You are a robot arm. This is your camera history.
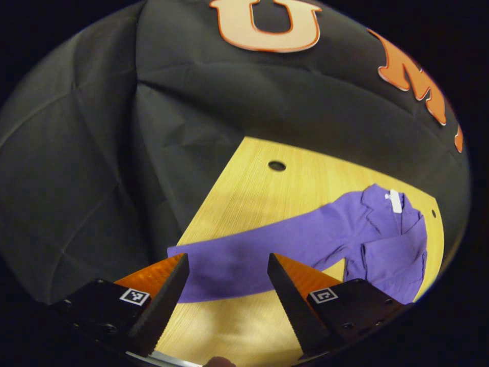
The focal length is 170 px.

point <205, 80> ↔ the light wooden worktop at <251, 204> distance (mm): 480
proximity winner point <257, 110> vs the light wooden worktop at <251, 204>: light wooden worktop at <251, 204>
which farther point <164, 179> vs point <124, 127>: point <164, 179>
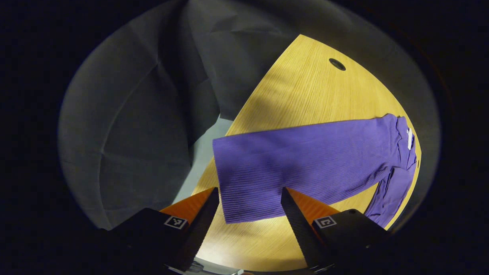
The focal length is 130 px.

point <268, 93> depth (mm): 186
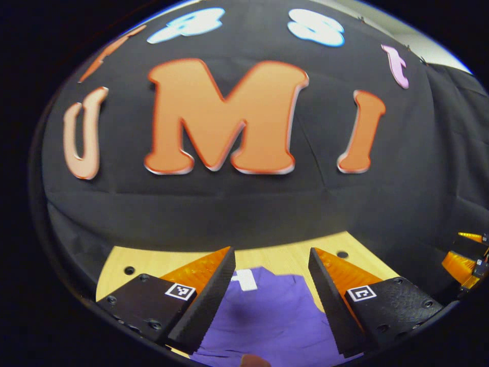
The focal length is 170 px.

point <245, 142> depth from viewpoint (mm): 369
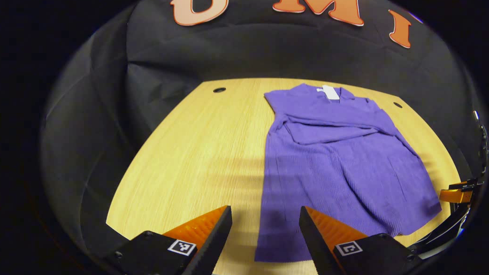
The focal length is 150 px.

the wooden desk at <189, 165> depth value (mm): 310
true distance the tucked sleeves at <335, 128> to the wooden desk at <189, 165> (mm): 368
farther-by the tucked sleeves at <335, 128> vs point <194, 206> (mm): 107
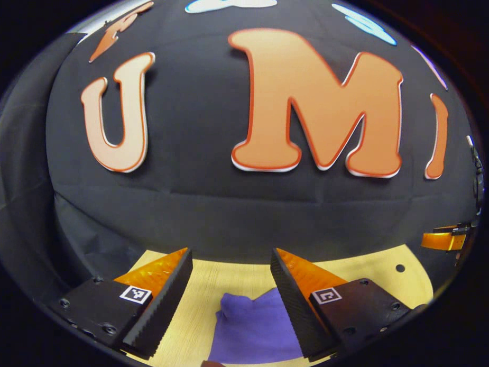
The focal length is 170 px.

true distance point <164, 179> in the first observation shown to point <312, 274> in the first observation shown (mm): 731
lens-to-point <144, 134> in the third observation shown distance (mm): 346
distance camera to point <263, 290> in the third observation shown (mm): 406
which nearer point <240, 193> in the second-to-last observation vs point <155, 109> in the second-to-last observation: point <240, 193> in the second-to-last observation
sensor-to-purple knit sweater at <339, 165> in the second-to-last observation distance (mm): 247
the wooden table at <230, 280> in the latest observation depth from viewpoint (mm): 463
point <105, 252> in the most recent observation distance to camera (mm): 514
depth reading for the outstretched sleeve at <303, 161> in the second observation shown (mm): 155
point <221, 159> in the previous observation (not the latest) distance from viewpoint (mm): 312
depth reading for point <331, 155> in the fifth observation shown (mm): 280
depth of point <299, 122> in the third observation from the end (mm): 337
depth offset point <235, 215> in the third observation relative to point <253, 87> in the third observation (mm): 197
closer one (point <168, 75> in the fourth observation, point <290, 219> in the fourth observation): point <290, 219> in the fourth observation
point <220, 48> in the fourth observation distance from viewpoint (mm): 579
